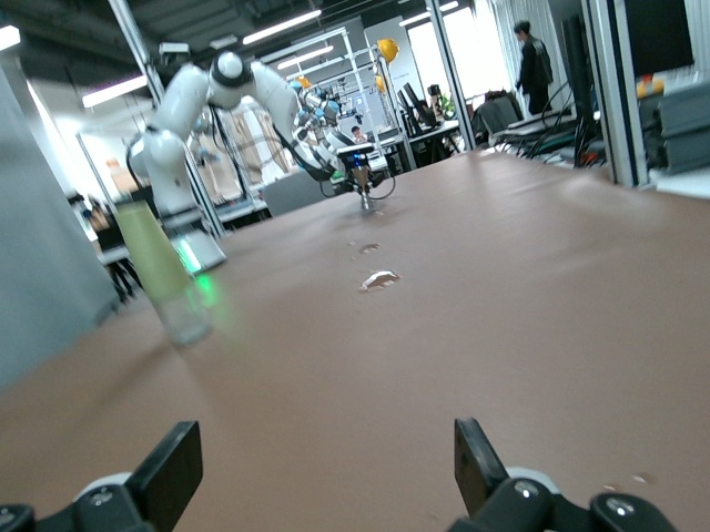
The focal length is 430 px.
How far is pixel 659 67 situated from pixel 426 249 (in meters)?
0.714

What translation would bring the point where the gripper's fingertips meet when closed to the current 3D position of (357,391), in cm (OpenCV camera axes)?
(1.1, 6.0, 24.9)

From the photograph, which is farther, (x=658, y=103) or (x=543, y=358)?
(x=658, y=103)

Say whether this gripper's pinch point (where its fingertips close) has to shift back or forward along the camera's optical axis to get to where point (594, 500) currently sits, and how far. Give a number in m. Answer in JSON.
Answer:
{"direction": "back", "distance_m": 0.065}

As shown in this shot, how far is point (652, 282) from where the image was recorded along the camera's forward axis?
416 millimetres

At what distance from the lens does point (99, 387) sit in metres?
0.658

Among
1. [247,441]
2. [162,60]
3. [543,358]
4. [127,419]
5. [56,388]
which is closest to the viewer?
[543,358]

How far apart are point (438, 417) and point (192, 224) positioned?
1064 mm

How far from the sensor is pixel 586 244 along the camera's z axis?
1.804 feet

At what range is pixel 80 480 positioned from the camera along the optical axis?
42.9cm

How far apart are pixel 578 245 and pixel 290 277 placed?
545mm

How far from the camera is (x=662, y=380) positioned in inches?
11.71

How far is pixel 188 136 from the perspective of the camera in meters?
1.225

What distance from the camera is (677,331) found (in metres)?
0.338

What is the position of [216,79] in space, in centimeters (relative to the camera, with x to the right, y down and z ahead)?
(-40.2, -53.9, 121.8)

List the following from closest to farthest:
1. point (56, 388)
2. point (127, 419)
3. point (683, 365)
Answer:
point (683, 365), point (127, 419), point (56, 388)

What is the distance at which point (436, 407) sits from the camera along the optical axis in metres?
0.353

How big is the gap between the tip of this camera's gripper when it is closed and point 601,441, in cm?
20.1

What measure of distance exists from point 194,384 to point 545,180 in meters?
0.808

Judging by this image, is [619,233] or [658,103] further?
[658,103]

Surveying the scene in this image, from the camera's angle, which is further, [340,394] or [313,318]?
[313,318]

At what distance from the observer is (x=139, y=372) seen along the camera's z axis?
65.6 centimetres

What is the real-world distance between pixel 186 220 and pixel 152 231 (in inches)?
22.75

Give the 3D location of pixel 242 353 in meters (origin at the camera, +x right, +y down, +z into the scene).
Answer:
(-0.160, 0.119, 0.596)

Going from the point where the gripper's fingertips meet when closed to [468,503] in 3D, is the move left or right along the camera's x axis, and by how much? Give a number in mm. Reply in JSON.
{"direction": "right", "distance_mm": 45}

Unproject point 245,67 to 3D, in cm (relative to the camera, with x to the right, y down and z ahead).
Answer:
(-32.1, -57.7, 122.5)

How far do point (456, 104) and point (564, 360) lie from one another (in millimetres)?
1579
